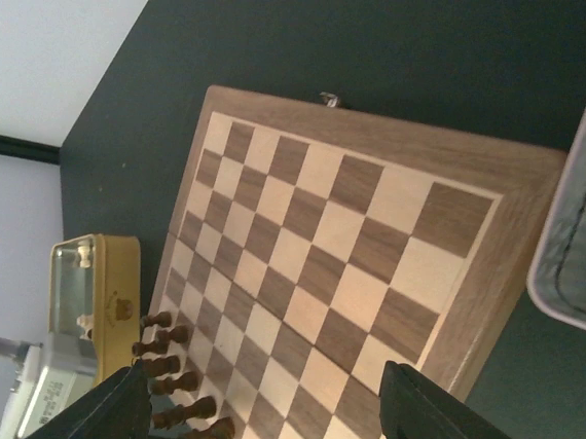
the dark brown pawn at (203, 408) vertical displacement from gripper boresight, wrist camera	18.6 centimeters down.
the board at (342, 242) sideways distance from gripper	4.9 centimeters to the right.
the dark brown pawn at (203, 408) left/right of gripper	Left.
depth at the board	24.4 centimeters.
remaining fingertip advance to the dark brown pawn at (203, 408)	16.2 centimeters.
